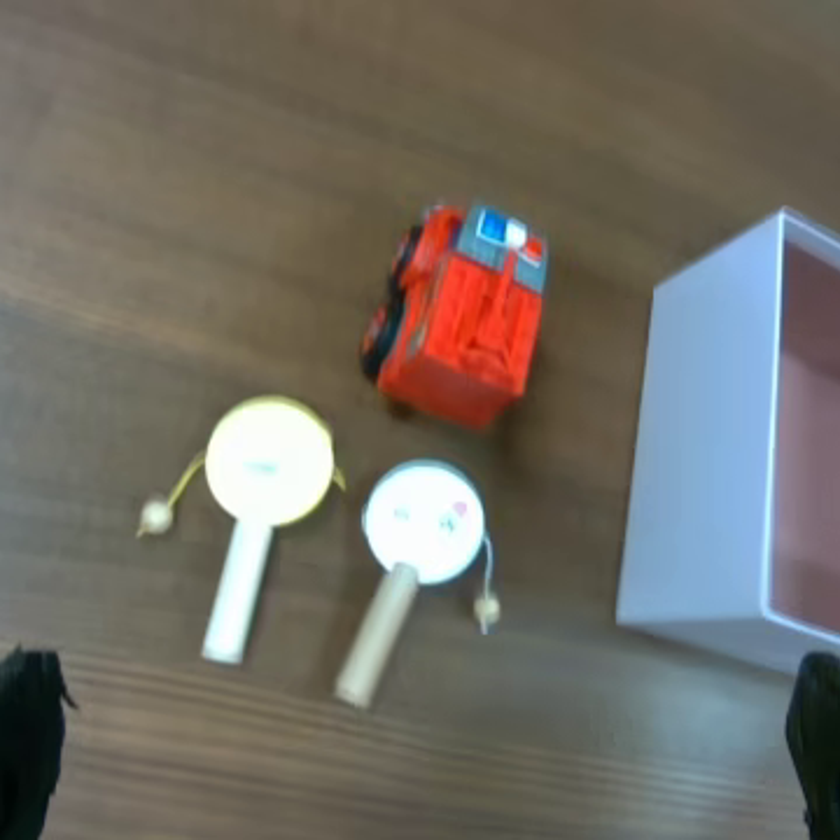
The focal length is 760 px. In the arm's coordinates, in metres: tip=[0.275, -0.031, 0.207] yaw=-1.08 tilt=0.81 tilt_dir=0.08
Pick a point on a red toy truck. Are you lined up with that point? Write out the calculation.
Red toy truck: at (453, 334)
Spot straight below the gripper: (207, 649)
Offset right in the image ≈ 0.075 m
Offset up in the image ≈ 0.117 m
Image right, in the arm's axes = (cos(yaw), sin(yaw)) = (cos(-1.08), sin(-1.08)) = (0.471, -0.882)
Image up, in the arm's axes = (-sin(yaw), cos(yaw)) = (0.882, 0.471)
Move = offset right · image right + offset up · image up = 0.075 · (0.471, -0.882) + 0.117 · (0.882, 0.471) = (0.139, -0.011) m
Target = tip + move = (0.275, -0.031) + (0.139, -0.011) = (0.414, -0.042) m
Length of the move = √(0.139² + (-0.011)²) = 0.139 m
Lined up (within 0.02 m)? 0.139 ≥ 0.02, so no
